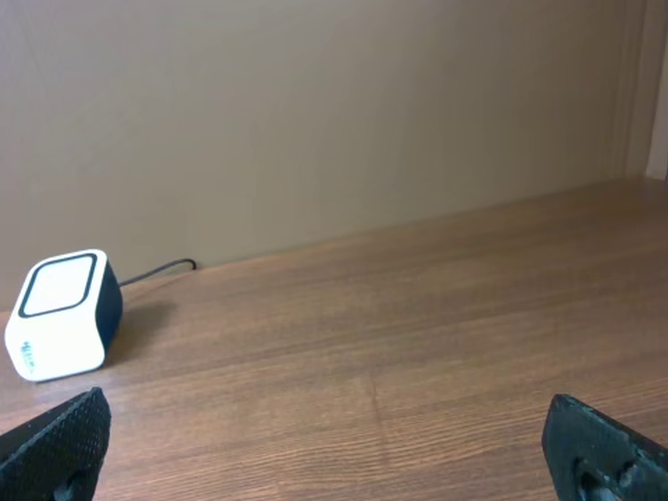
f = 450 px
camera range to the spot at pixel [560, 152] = 626 millimeters
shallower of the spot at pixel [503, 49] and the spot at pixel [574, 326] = the spot at pixel [574, 326]
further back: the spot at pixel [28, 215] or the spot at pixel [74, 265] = the spot at pixel [28, 215]
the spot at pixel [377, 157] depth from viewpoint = 596 millimeters
